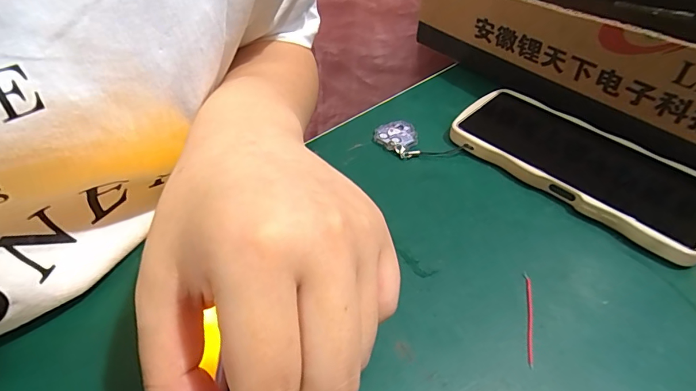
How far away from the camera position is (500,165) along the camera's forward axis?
0.283 metres

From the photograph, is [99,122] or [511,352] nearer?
[99,122]

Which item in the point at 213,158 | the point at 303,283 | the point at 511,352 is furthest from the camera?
the point at 511,352

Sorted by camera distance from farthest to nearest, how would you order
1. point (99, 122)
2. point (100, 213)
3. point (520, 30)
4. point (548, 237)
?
1. point (520, 30)
2. point (548, 237)
3. point (100, 213)
4. point (99, 122)

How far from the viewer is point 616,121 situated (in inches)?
11.39

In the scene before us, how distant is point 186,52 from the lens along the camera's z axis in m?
0.185

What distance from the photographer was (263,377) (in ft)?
0.367

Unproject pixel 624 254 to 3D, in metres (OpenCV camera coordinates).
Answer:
(0.160, 0.034, 0.237)

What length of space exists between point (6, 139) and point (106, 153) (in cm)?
3.4

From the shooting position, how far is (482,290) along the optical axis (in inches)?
8.63

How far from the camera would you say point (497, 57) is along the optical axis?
1.127 ft

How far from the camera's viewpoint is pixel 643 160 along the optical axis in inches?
11.14

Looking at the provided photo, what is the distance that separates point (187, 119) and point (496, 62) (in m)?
0.261

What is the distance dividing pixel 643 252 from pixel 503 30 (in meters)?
0.193

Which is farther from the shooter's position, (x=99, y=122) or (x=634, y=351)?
(x=634, y=351)

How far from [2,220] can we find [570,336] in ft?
0.837

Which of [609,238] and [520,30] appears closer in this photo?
[609,238]

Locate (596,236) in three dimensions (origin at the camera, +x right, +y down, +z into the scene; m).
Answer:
(0.150, 0.024, 0.246)

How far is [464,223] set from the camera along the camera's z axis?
0.812 feet

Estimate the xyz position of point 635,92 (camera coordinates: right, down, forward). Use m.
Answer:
(0.197, -0.070, 0.273)

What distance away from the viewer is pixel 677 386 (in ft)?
0.611

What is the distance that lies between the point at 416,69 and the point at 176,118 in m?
0.326

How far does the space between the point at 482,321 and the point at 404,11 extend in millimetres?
335
